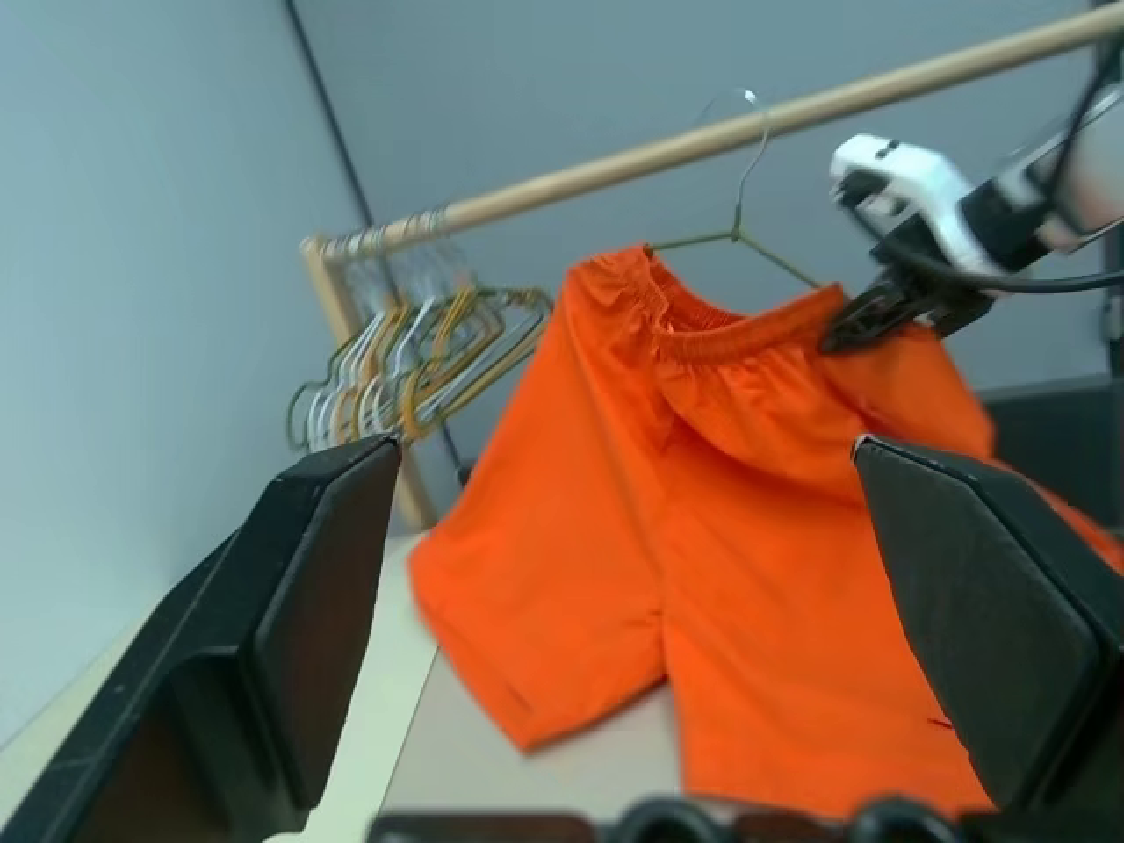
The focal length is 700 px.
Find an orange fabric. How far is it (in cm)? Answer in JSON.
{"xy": [661, 522], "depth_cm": 47.1}
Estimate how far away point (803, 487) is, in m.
0.452
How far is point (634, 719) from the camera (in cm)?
39.9
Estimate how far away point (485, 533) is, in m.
0.532
